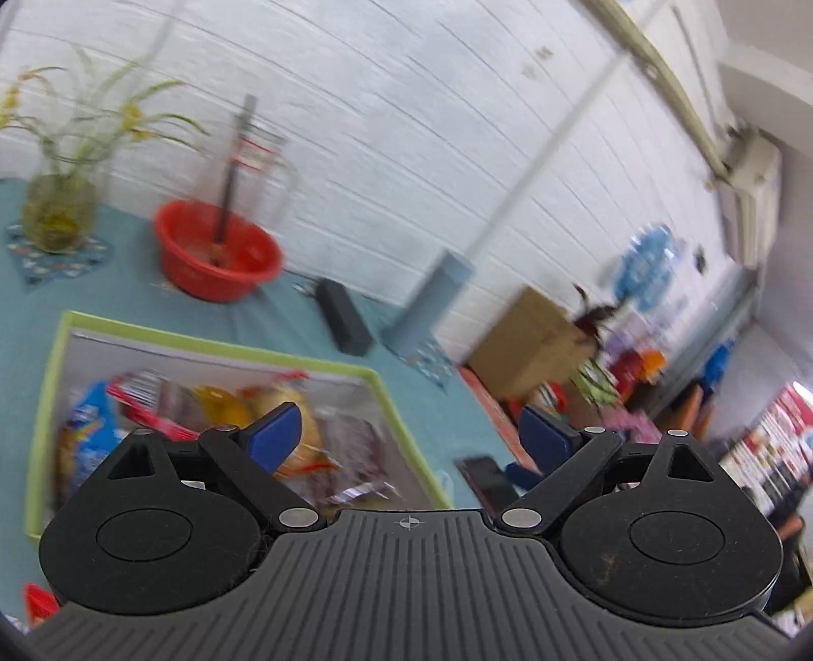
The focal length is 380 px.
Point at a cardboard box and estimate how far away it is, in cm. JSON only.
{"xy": [534, 345], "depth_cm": 86.0}
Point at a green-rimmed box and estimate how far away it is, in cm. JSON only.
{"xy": [91, 350], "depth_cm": 20.1}
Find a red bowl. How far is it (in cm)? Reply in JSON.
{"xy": [249, 260], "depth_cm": 51.6}
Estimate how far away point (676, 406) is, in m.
2.482
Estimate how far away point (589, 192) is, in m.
0.800
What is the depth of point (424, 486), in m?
0.285
